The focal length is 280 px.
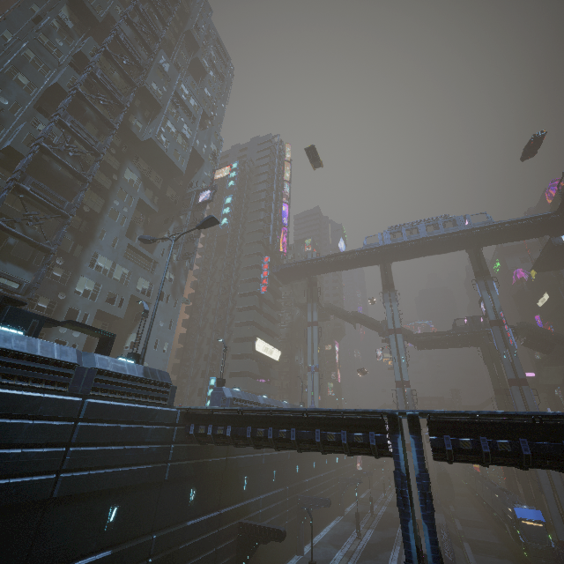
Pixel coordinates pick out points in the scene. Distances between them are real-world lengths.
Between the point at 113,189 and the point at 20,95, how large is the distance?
10.1 m

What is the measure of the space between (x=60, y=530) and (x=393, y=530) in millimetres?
42318

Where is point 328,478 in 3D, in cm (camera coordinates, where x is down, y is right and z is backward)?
(2840, 670, -4084)

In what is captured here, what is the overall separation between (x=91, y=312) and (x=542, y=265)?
73.6 meters

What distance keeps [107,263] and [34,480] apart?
23535 millimetres

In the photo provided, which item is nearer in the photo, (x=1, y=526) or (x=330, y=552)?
(x=1, y=526)

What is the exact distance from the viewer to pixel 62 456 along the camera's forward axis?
37.8 feet

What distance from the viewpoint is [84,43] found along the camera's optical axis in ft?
98.6

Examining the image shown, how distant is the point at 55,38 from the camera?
93.5ft

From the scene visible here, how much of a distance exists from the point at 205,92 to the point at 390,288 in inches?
1936

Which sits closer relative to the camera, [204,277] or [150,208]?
[150,208]

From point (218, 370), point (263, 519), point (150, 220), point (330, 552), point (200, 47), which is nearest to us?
point (263, 519)

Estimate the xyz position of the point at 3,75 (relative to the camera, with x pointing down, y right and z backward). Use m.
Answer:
(-17.52, -23.64, -23.91)

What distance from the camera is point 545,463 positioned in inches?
431

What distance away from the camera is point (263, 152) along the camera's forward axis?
2904 inches

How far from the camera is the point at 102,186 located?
99.8ft

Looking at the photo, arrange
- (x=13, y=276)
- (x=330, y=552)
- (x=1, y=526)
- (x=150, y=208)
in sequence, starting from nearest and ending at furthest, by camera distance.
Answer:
(x=1, y=526) < (x=13, y=276) < (x=330, y=552) < (x=150, y=208)

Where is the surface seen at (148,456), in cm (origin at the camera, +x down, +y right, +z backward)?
(935, -713, -1507)

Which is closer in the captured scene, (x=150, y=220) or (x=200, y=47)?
(x=150, y=220)

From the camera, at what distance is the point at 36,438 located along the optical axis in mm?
10844

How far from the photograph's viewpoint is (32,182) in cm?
2269

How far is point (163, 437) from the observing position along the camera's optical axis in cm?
1612

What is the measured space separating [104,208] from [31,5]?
2238 cm
